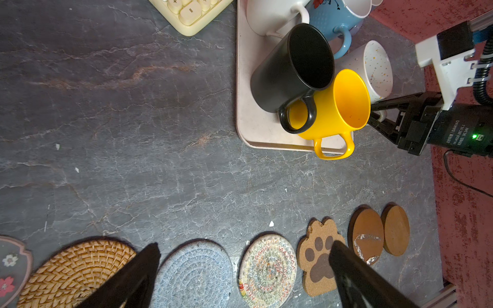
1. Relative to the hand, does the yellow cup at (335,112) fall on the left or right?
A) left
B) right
B
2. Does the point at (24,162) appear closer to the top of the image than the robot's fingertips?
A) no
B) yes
B
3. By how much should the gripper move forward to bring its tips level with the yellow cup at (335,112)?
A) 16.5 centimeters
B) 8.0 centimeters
A
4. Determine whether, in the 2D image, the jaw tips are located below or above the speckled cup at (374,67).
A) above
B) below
B
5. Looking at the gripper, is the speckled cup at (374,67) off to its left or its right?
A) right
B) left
A
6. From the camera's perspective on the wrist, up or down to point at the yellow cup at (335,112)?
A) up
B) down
A
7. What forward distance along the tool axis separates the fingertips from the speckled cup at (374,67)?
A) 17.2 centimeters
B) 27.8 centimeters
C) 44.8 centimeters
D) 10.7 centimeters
B
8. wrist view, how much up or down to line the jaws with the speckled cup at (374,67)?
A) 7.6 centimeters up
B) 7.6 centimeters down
A
